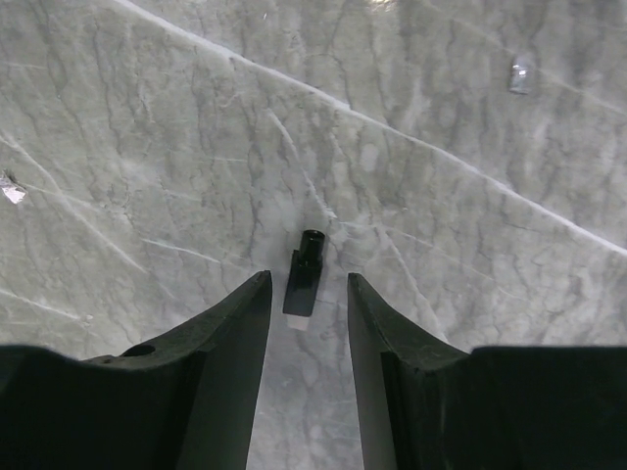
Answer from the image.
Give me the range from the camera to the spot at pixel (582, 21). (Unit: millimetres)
around 126 mm
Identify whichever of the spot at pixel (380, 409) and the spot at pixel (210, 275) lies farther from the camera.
the spot at pixel (210, 275)
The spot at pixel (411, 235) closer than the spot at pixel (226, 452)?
no
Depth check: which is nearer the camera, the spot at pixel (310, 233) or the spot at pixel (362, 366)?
the spot at pixel (362, 366)
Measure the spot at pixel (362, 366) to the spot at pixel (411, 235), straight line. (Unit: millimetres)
around 74 mm
